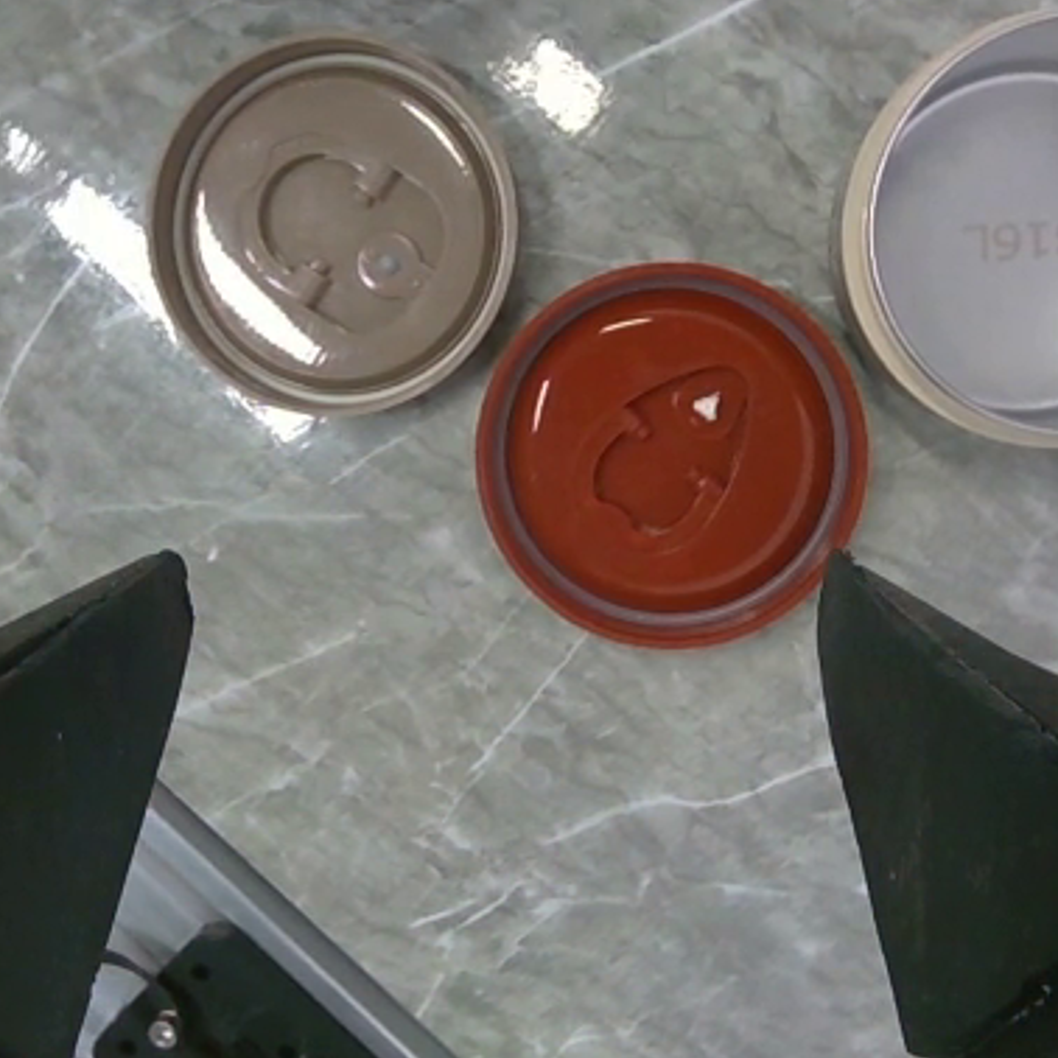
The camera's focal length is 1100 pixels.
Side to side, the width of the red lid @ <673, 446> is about 11.7 cm.
